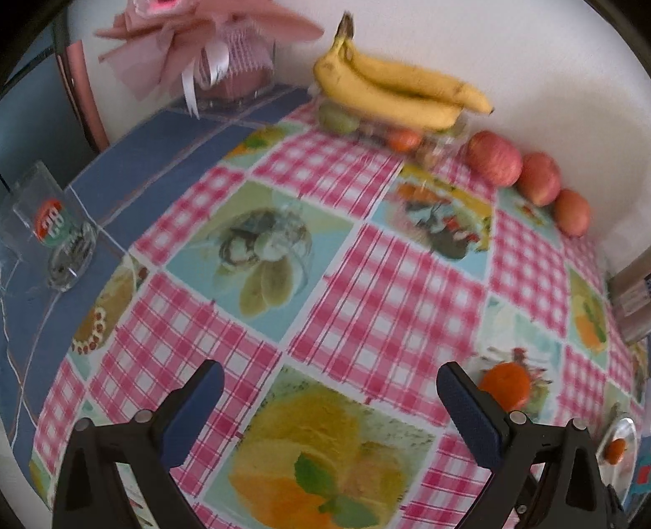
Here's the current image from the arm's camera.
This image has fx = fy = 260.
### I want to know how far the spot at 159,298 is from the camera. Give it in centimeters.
Maybe 16.4 centimeters.

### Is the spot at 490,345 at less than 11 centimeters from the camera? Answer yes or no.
no

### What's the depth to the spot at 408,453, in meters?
It's roughly 0.124 meters from the lens.

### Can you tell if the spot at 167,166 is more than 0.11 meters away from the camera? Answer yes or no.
yes

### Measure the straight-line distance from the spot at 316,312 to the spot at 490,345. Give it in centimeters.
I get 14.0 centimeters.

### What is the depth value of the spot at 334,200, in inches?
That's 8.7 inches.

